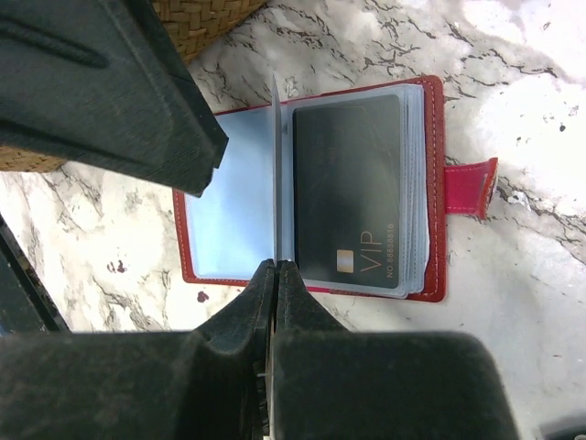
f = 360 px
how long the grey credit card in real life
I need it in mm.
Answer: 87 millimeters.
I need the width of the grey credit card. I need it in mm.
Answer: 52 millimeters.
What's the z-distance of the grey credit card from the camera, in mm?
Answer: 171 millimeters.
